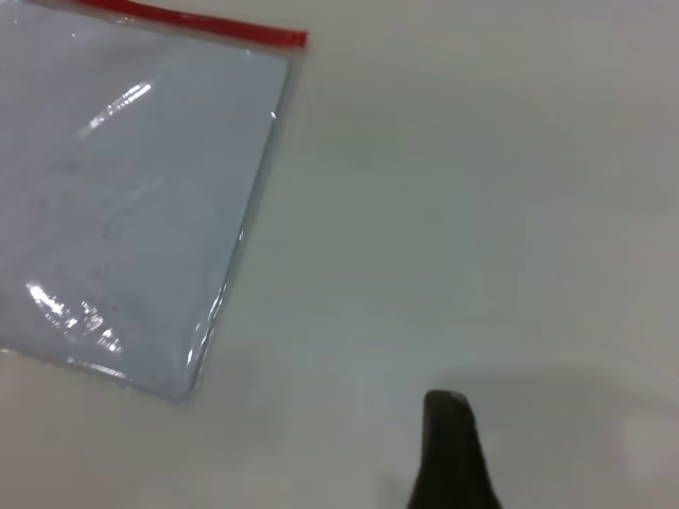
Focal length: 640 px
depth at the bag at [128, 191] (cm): 40.6
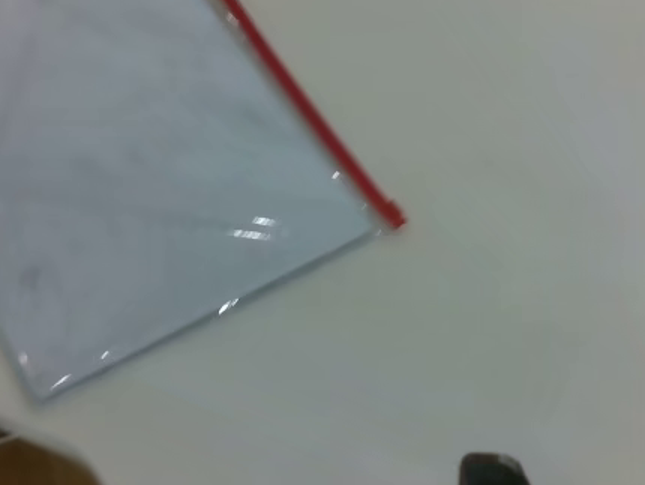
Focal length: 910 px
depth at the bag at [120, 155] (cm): 55.8
